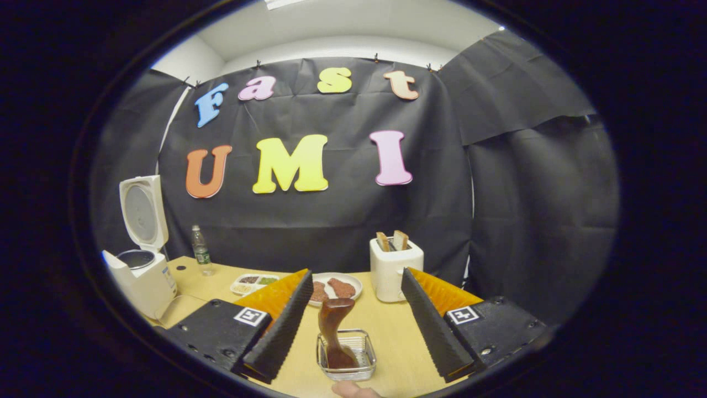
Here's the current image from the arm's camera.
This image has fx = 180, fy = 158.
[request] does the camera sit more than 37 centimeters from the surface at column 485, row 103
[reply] yes
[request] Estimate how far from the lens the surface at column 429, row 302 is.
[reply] Estimated at 8.6 centimeters.
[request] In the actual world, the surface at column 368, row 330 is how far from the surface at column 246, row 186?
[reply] 79.6 centimeters or so.
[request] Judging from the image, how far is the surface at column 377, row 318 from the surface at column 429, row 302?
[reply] That's roughly 35.6 centimeters.
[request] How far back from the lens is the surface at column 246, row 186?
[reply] Depth: 71.7 centimeters.
